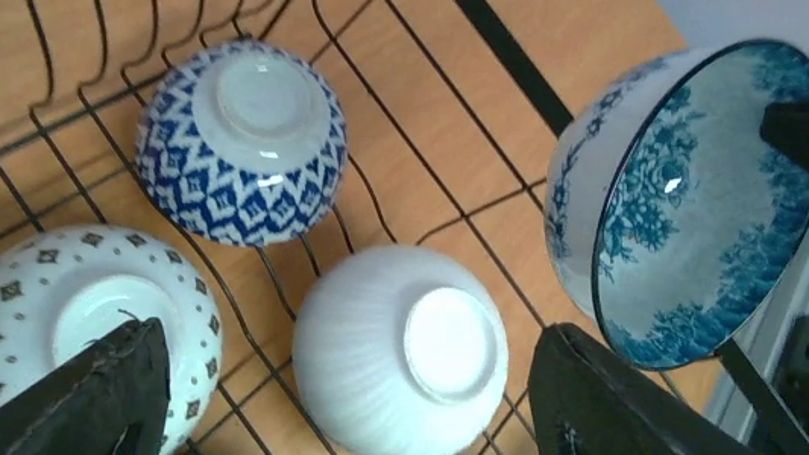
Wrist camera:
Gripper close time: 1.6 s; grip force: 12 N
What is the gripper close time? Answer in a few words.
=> 1.6 s
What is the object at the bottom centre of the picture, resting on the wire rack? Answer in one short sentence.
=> It is an upside-down bowl.
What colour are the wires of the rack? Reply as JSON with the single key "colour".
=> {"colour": "black"}
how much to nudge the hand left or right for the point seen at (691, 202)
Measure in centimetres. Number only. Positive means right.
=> +14.2
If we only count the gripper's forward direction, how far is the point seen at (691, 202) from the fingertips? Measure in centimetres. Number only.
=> 14.3
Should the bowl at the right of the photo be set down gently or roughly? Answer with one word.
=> Gently
